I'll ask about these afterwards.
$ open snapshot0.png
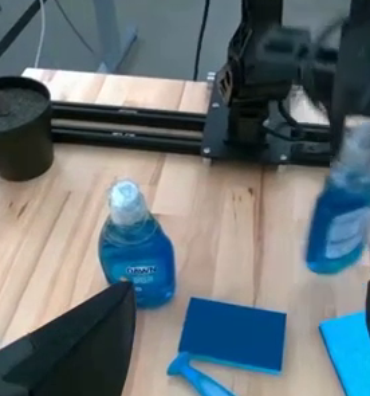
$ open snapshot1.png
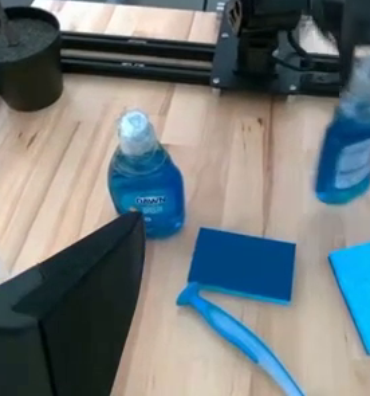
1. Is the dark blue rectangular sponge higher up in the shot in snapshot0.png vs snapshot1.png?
No
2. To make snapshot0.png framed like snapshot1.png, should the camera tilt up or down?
Down
